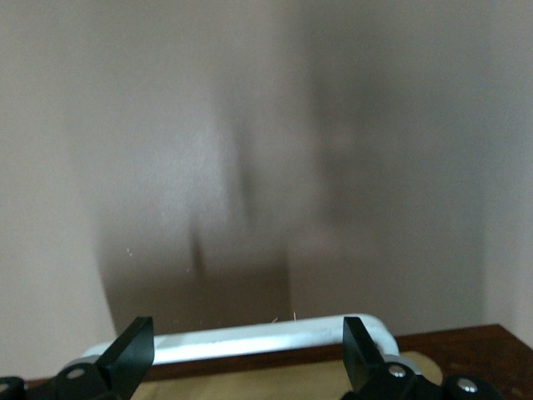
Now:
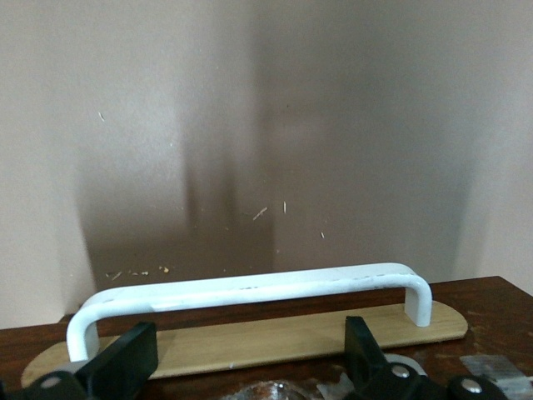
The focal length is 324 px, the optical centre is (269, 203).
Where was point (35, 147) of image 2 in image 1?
[78, 283]
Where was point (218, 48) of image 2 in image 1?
[220, 192]
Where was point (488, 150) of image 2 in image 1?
[499, 253]
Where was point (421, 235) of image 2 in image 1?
hidden
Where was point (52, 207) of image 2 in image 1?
[92, 329]
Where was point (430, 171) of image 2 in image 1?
[437, 277]
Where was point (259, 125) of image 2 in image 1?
[262, 251]
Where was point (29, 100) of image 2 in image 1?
[73, 247]
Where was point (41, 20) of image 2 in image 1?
[81, 188]
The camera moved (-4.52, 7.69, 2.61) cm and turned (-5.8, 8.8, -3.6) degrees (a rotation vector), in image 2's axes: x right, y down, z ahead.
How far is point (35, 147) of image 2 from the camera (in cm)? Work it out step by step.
Same point in image 1: (78, 283)
Lens distortion: small
Corrected for the turn = (78, 283) rotated by (5.8, -8.8, 3.6) degrees = (4, 241)
Shift in y = 241 − 147 = 94 px
Pixels from centre = 241 − 203 = 38 px
Depth = (focal length × move down − pixels from centre × move ahead) ÷ shift = (324 × 7.69 − 38 × 2.61) ÷ 94 = (2491.56 − 99.18) ÷ 94 = 2392.38 ÷ 94 = 25.5 cm
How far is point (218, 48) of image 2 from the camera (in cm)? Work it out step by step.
Same point in image 1: (220, 192)
Lens distortion: small
Corrected for the turn = (220, 192) rotated by (5.8, -8.8, 3.6) degrees = (169, 153)
Shift in y = 153 − 48 = 105 px
Pixels from centre = 153 − 203 = -50 px
Depth = (focal length × move down − pixels from centre × move ahead) ÷ shift = (324 × 7.69 − (-50) × 2.61) ÷ 105 = (2491.56 − (-130.5)) ÷ 105 = 2622.06 ÷ 105 = 25.0 cm
